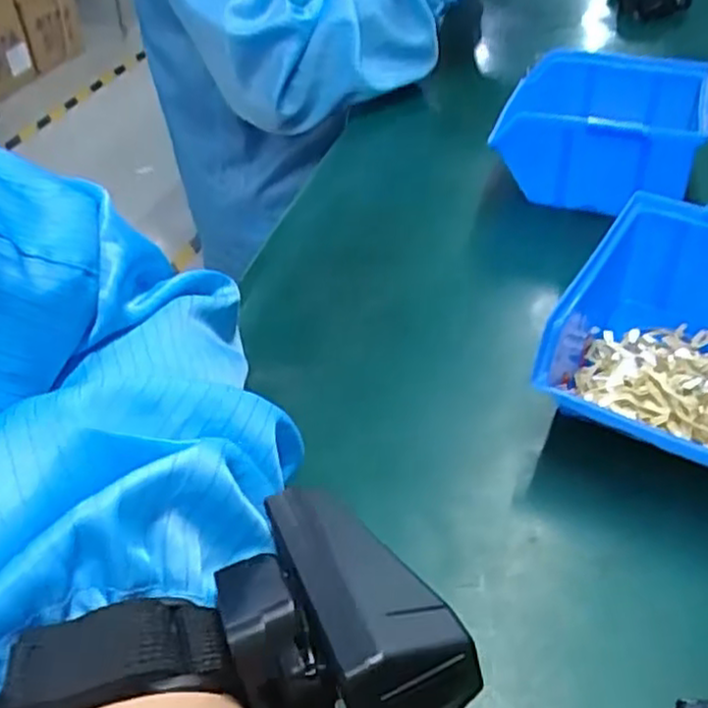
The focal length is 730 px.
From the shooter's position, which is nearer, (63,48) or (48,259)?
(48,259)

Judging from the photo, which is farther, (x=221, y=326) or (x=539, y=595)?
(x=221, y=326)

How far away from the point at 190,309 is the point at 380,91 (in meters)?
0.326

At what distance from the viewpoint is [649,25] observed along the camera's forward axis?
66.2 centimetres

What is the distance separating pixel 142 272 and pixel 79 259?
0.059 meters

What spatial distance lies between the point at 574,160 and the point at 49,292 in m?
0.315

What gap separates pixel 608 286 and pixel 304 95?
290 mm

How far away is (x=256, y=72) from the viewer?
1.820 ft

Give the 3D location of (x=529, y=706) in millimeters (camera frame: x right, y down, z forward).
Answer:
(60, 121, 244)

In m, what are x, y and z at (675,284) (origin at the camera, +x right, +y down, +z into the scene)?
(0.164, -0.035, 0.358)

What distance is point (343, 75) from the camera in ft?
1.777

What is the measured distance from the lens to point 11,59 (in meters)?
1.822

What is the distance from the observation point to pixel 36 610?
0.162 meters

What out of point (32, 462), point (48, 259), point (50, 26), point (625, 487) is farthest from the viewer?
point (50, 26)

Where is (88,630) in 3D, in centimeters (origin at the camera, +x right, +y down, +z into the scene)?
(-5.7, 6.0, 16.3)

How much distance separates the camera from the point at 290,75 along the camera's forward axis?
0.546m

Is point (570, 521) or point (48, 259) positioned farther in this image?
point (570, 521)

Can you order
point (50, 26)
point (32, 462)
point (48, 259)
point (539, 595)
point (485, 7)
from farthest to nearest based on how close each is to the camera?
point (50, 26) > point (485, 7) > point (539, 595) > point (48, 259) > point (32, 462)

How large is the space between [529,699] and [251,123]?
511 mm

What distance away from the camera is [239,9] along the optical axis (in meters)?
0.500

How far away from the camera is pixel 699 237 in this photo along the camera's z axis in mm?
337

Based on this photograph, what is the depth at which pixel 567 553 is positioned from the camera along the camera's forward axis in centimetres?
29.0
